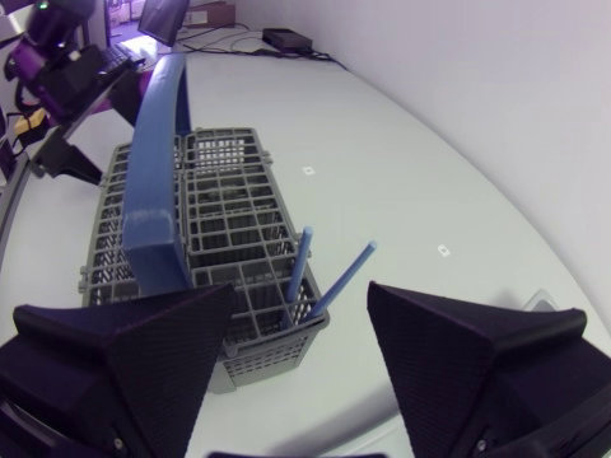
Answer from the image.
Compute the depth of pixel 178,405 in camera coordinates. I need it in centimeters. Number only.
6.6
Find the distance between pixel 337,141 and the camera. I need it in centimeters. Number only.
51.3
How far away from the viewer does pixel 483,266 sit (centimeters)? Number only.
35.8
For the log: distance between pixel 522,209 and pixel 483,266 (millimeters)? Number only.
235
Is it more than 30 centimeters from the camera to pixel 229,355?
nope
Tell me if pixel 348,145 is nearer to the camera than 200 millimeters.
nope
